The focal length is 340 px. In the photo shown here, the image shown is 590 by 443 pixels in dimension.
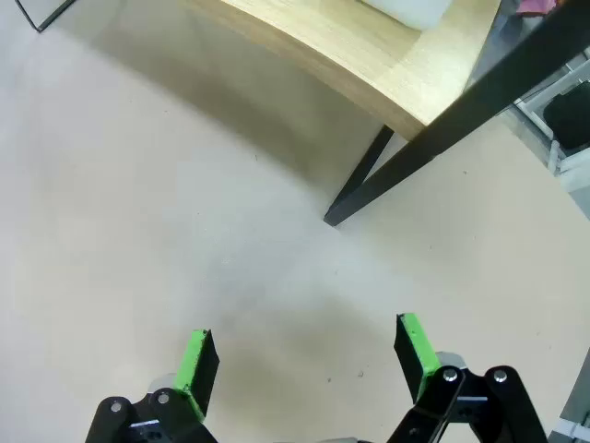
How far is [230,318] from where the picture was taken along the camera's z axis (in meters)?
0.24

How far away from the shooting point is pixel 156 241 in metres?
0.25

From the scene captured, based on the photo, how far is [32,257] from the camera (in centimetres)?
24.9

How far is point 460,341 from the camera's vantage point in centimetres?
23.2

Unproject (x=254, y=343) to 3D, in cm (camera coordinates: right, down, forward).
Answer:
(-2.5, 8.2, 23.7)

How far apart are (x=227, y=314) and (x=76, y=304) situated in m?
0.14

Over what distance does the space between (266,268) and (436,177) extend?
0.499 feet

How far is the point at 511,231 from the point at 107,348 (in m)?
0.35

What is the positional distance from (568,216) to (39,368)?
52.1 centimetres

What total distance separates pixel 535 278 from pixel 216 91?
0.32 meters

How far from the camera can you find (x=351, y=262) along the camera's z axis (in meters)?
0.24

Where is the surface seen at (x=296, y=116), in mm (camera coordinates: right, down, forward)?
(6, -93, 261)

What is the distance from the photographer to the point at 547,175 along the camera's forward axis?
248 mm

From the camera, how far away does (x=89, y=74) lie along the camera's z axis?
0.28 metres

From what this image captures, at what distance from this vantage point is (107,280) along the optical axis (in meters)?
0.24

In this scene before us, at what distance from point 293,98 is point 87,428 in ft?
1.13

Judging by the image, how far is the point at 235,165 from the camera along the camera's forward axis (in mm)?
257

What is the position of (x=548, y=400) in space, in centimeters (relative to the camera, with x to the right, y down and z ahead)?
(24.8, 16.1, 21.9)

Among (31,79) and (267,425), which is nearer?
(267,425)
